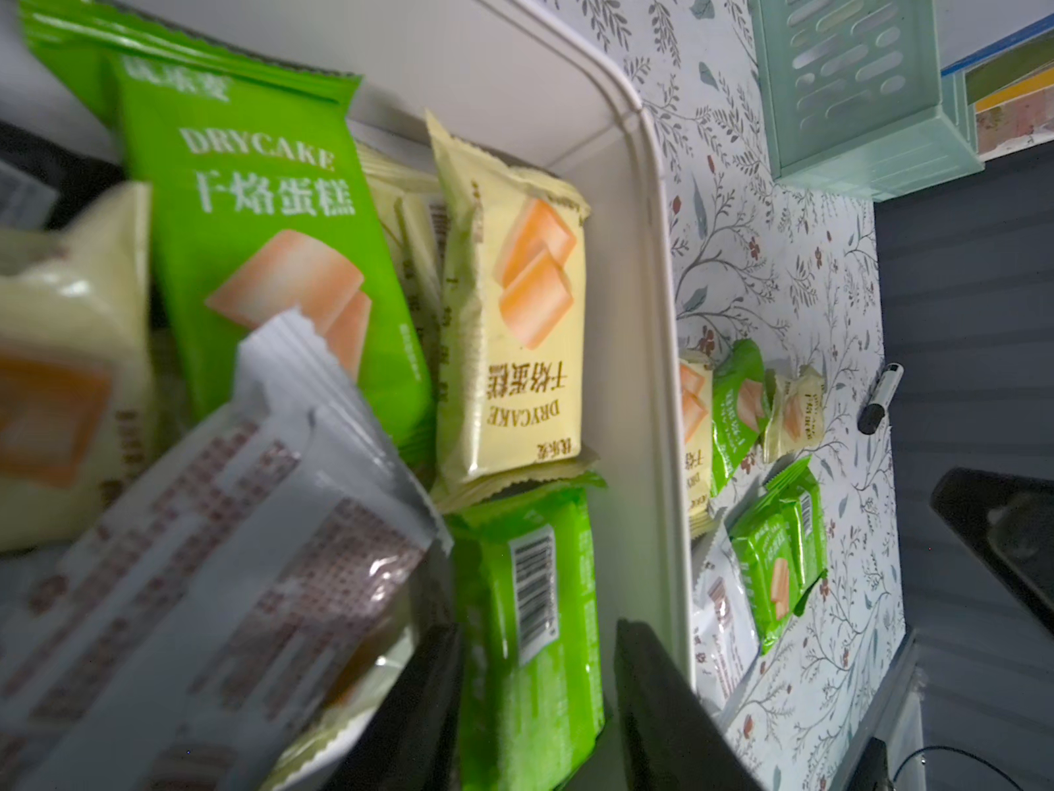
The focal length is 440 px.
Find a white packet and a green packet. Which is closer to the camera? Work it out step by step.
White packet: at (724, 633), depth ≈ 21.1 cm
Green packet: at (531, 706), depth ≈ 8.8 cm
Compare the depths: 8.8 < 21.1
Answer: green packet
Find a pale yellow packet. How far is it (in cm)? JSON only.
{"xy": [514, 278], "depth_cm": 10.6}
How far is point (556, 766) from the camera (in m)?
0.092
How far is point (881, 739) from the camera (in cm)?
41.8
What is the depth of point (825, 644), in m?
0.345
